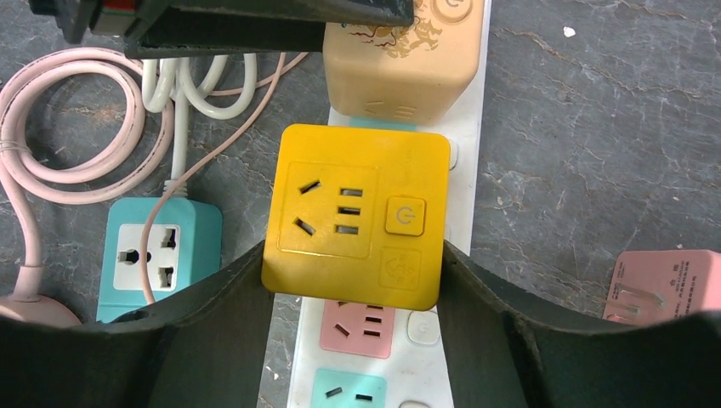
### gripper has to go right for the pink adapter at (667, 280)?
yes

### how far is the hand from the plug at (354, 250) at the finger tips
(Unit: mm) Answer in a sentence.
I'd put it at 28 mm.

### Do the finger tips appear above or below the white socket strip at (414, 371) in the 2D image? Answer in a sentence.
In the 2D image, the finger tips are above the white socket strip at (414, 371).

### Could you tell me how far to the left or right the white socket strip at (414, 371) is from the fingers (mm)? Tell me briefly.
About 27 mm to the right.

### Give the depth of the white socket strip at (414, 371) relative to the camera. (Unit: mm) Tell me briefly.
Close to 169 mm.

